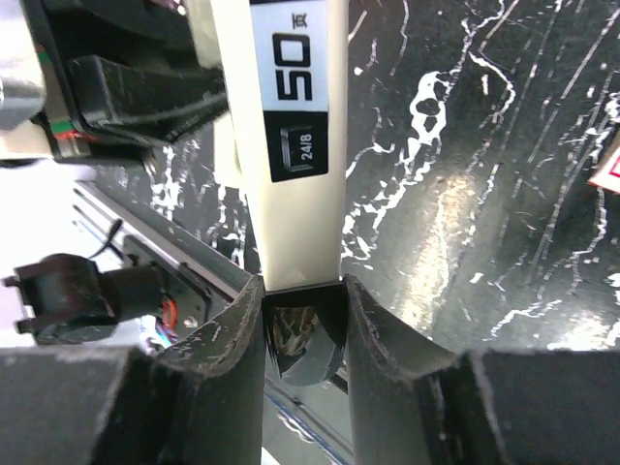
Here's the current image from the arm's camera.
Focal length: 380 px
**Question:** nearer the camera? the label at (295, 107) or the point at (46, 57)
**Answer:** The label at (295, 107)

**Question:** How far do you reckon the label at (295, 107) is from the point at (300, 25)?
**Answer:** 1.9 cm

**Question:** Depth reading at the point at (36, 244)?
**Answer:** 63.1 cm

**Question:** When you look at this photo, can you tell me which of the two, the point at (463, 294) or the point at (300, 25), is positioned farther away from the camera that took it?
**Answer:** The point at (463, 294)

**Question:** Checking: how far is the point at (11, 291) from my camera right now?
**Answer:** 34.7 cm

